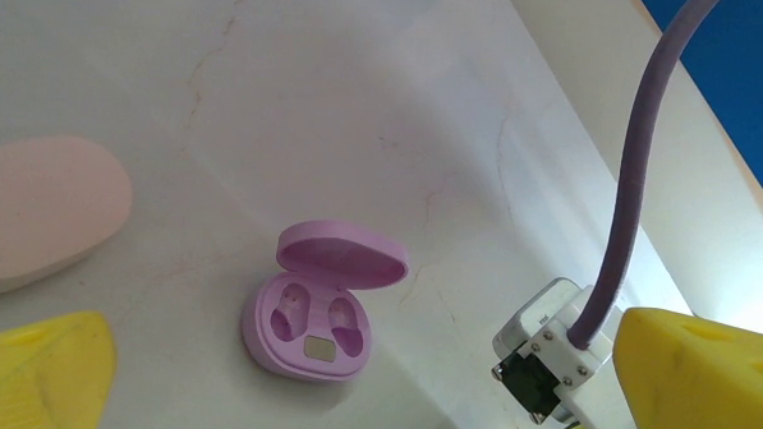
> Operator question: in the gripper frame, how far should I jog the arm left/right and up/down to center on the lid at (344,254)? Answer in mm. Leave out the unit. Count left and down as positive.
6, 52
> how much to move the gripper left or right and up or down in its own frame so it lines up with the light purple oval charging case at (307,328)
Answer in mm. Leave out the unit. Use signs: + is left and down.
21, 81
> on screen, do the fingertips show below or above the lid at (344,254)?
below
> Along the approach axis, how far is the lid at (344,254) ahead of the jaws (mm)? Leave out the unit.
92
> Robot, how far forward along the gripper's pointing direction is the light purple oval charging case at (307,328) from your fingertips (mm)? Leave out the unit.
81
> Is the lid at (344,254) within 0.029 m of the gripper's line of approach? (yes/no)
no
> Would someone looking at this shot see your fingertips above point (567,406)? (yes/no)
yes
